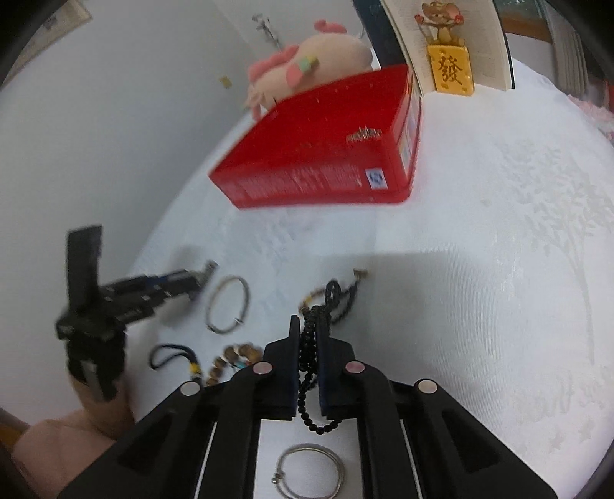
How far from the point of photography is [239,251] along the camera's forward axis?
0.880 ft

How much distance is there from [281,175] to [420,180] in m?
0.135

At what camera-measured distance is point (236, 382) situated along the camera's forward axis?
0.069 metres

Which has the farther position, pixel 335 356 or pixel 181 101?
pixel 181 101

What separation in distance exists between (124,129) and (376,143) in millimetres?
1306

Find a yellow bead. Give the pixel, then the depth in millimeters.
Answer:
(195, 368), 194 millimeters

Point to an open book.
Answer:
[486,45]

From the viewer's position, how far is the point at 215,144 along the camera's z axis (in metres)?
1.274

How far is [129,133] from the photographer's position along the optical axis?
2.674ft

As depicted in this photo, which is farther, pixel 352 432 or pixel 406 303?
pixel 406 303

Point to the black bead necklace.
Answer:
(307, 352)

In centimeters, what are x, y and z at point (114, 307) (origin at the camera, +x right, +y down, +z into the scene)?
(-17.5, 4.1, 15.8)

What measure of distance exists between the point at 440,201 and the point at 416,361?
130mm

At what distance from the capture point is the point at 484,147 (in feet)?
0.569

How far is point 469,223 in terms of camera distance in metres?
0.147

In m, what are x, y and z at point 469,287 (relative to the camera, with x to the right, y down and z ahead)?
(0.106, 0.017, 0.125)

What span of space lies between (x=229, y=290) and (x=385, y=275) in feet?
0.521

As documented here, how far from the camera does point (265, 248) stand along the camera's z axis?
24.5 centimetres

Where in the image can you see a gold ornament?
(451, 73)

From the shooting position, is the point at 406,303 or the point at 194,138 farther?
the point at 194,138

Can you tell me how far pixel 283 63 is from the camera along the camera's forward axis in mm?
367
